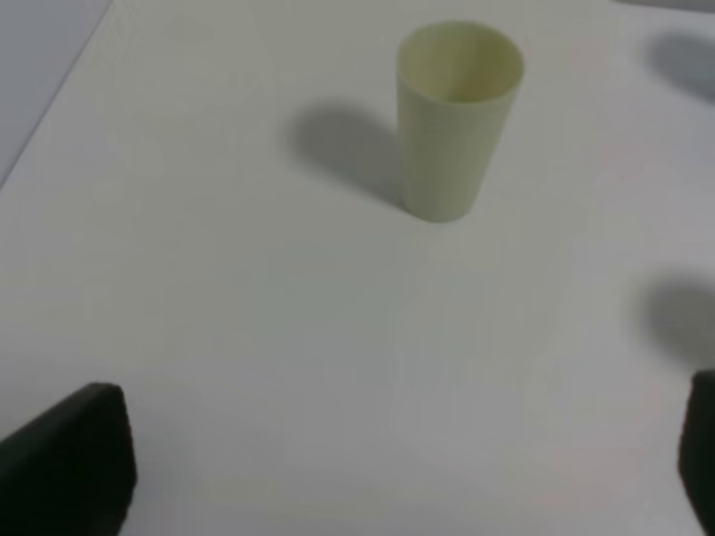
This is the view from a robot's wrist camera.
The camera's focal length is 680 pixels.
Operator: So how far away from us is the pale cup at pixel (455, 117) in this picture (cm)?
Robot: The camera is 32.0cm from the pale cup at pixel (455, 117).
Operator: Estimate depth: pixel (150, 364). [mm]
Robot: 346mm.
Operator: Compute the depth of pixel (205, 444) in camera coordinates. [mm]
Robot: Around 319mm.
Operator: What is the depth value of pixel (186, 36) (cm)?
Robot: I'd say 53.5cm.
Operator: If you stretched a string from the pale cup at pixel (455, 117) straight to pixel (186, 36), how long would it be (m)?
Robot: Straight line: 0.301m.
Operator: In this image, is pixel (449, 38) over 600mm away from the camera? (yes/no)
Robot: No.
